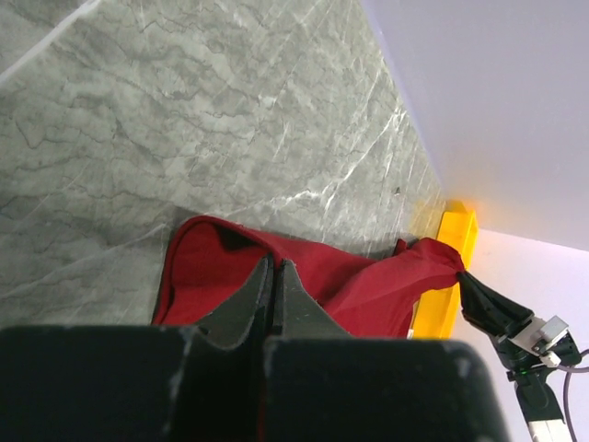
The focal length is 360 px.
By my estimate, the surface at [421, 136] is 51.6 cm from the camera.
The Euclidean distance from the surface at [135, 202] to the surface at [163, 87] measures 5.2 cm.
The camera is separated from the surface at [455, 87] by 37.6 cm.
The camera sees the surface at [487, 332] at a depth of 61.9 cm.
Comparing the surface at [163, 87] with the surface at [136, 370], the nearer to the camera is the surface at [136, 370].
